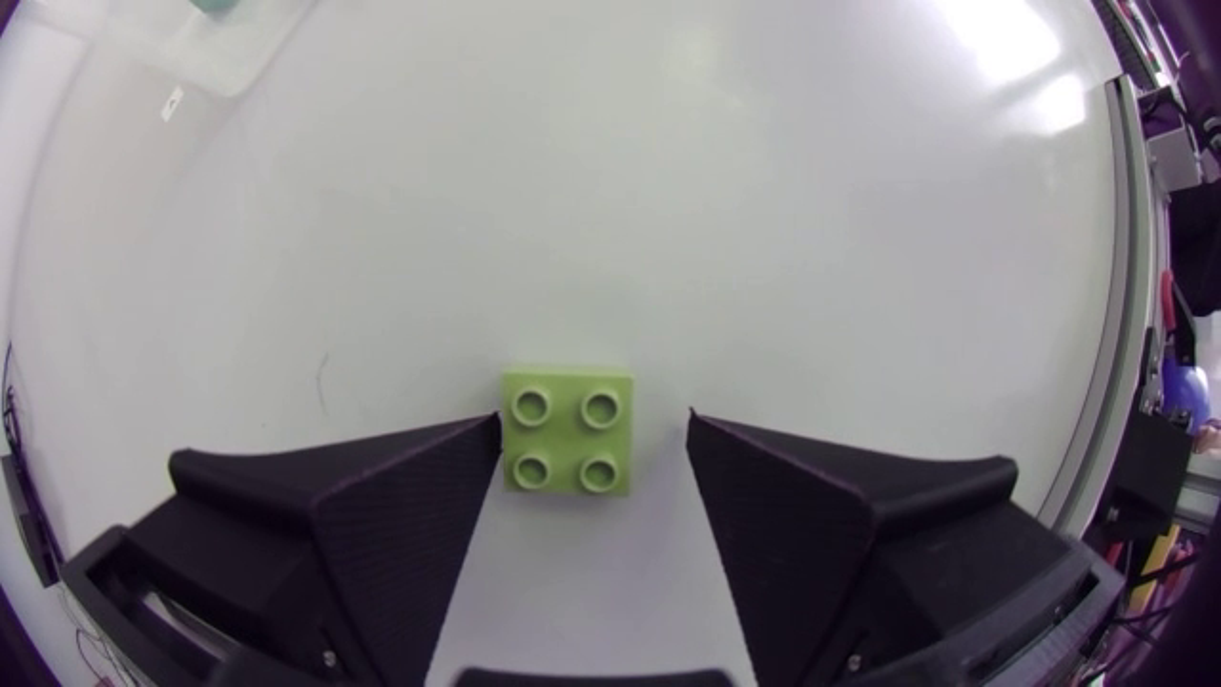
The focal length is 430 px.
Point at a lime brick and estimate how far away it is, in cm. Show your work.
Location: (569, 437)
Endpoints: (503, 429), (632, 433)
Apparent size = sqrt((632 - 503)^2 + (433 - 429)^2) = 129 px
Physical size: about 3.2 cm
Distance from the camera = focal length * physical size / apparent size = 430 * 3.2 / 129 = 10.7 cm
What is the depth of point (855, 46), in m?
0.121
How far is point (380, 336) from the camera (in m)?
0.121
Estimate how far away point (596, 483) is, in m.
0.102
